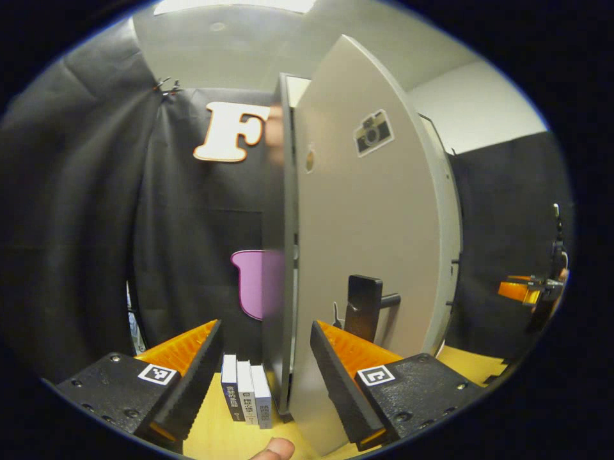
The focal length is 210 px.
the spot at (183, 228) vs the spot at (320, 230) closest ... The spot at (320, 230).
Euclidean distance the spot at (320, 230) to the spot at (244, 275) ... 44.0 cm.
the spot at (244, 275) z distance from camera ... 60.7 cm.
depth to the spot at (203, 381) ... 6.6 cm.
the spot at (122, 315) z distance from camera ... 33.7 cm.
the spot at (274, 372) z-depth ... 33.6 cm.
